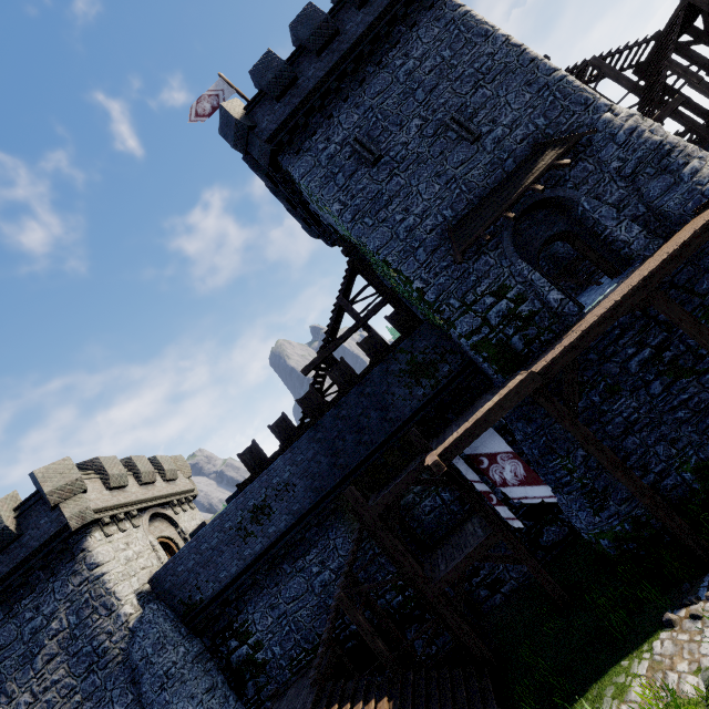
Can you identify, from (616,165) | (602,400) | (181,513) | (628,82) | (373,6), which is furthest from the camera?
(181,513)

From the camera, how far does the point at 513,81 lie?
45.4 feet

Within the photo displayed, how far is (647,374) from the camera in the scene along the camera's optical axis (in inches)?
444

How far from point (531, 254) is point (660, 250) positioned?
392cm

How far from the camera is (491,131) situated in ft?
45.5

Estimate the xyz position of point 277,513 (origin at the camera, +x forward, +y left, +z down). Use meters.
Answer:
(15.84, 3.44, 7.10)

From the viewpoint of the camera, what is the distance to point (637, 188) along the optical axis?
40.8ft

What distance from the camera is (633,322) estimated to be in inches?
462

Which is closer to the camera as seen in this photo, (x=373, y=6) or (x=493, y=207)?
(x=493, y=207)

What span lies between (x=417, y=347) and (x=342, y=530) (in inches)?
345

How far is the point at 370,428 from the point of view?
51.4 ft

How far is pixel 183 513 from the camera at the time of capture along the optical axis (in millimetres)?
22906

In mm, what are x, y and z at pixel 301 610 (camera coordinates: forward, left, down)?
(15516, 2303, 11225)

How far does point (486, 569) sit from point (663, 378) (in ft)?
31.9

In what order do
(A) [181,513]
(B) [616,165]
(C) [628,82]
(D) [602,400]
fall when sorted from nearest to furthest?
(D) [602,400] < (B) [616,165] < (C) [628,82] < (A) [181,513]

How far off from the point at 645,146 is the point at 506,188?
4625 mm

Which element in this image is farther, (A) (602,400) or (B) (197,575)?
(B) (197,575)

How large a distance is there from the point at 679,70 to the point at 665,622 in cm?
2043

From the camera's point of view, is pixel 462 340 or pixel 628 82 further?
pixel 628 82

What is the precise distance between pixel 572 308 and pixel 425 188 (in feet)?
23.6

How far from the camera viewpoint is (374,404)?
51.8ft

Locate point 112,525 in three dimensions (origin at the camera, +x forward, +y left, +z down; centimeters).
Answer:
(1714, 1170, 828)

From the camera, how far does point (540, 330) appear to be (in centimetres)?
1282
